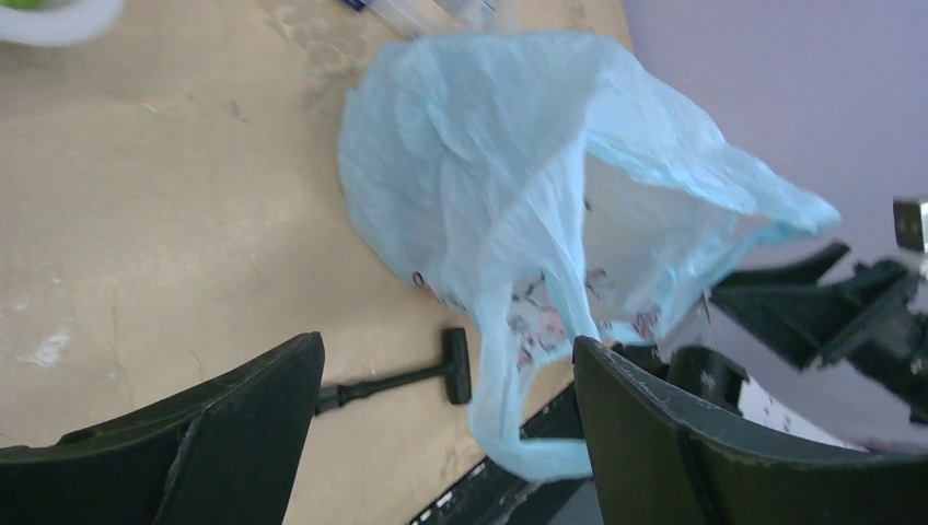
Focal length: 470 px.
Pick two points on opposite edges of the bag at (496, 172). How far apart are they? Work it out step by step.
Physical size ~ 33.5 cm
Endpoints: (377, 56), (663, 334)
Apparent size = sqrt((663 - 377)**2 + (334 - 56)**2) = 399 px
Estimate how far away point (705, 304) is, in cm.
83.0
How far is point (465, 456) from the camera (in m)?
0.461
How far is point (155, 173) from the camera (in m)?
0.308
